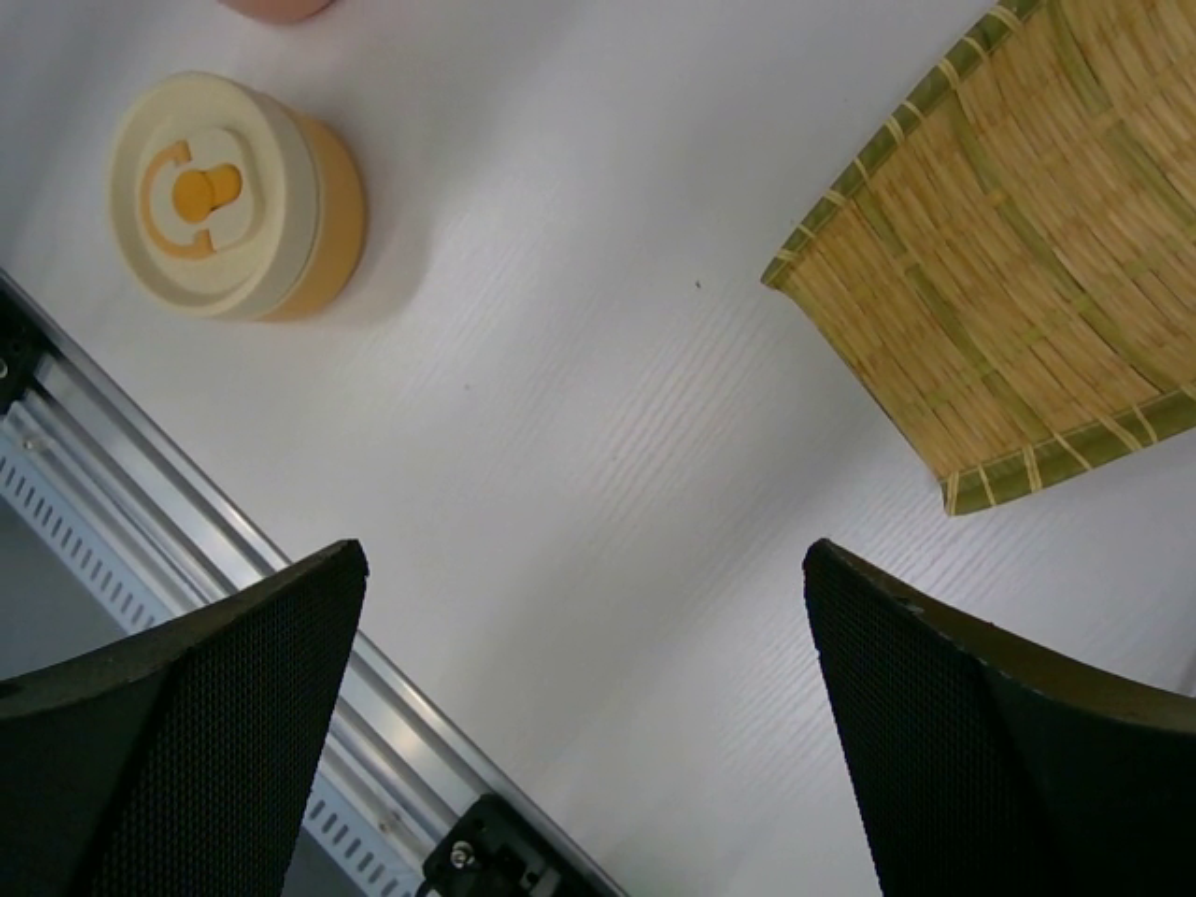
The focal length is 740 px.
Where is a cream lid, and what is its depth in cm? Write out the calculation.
Position in the image: (213, 187)
Endpoints: (213, 75), (213, 316)
Apparent span = 316 - 75 = 241 px
True span: about 11.3 cm
Depth = focal length * true span / apparent span = 740 * 11.3 / 241 = 34.7 cm
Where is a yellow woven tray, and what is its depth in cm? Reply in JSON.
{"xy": [995, 266], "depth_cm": 28.8}
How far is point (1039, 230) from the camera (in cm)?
28.5
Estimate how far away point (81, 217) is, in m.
0.463
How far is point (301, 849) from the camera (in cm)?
45.8
